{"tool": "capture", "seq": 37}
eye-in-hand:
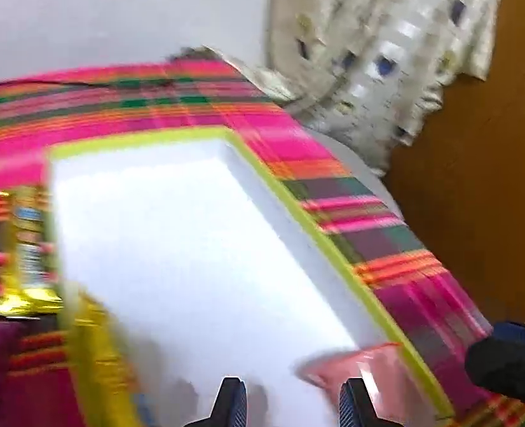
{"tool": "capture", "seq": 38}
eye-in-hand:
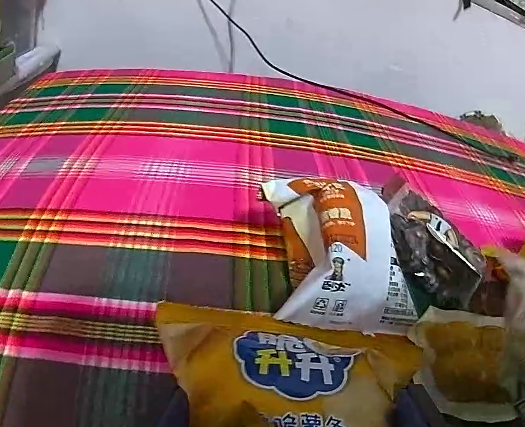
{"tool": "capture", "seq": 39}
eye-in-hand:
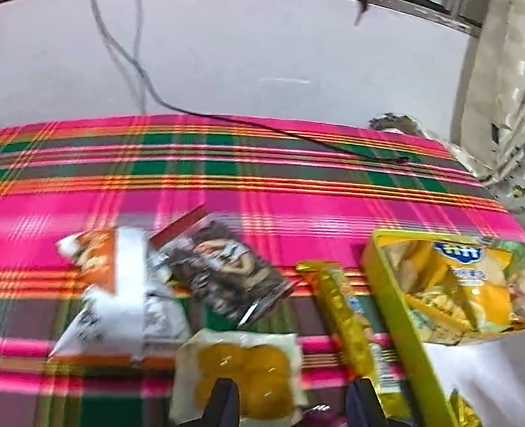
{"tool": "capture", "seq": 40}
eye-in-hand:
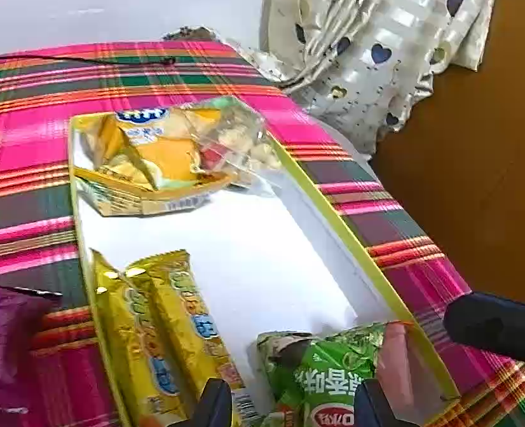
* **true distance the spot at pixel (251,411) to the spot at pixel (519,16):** 0.995 metres
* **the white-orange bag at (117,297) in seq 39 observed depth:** 0.199 metres
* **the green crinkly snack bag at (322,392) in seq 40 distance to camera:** 0.135 metres
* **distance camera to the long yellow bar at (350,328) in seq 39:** 0.226 metres
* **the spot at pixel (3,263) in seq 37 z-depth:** 0.217 metres
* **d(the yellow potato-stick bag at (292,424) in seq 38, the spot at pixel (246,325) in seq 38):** 0.044 metres
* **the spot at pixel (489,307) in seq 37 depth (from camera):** 0.865 metres
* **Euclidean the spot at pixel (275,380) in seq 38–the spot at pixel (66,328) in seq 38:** 0.113 metres
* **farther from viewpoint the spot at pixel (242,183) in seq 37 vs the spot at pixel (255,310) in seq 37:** the spot at pixel (242,183) in seq 37
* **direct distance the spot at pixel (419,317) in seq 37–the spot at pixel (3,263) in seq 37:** 0.286 metres
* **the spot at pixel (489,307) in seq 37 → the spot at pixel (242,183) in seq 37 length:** 0.848 metres
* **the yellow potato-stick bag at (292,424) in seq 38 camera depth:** 0.096 metres
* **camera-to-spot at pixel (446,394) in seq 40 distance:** 0.167 metres
